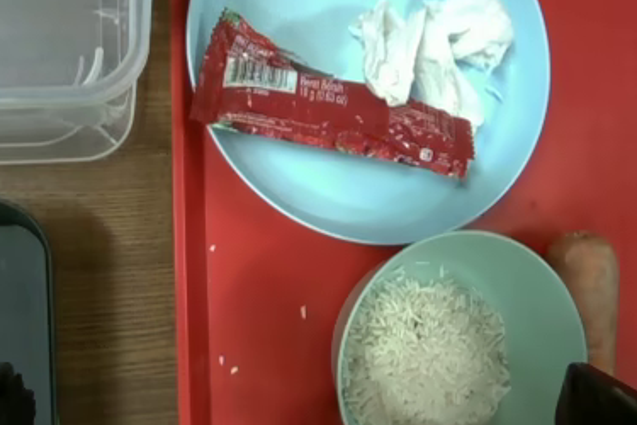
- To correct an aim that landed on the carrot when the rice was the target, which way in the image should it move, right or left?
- Left.
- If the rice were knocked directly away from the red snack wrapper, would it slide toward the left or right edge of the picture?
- Right.
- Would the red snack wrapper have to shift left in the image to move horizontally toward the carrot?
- No.
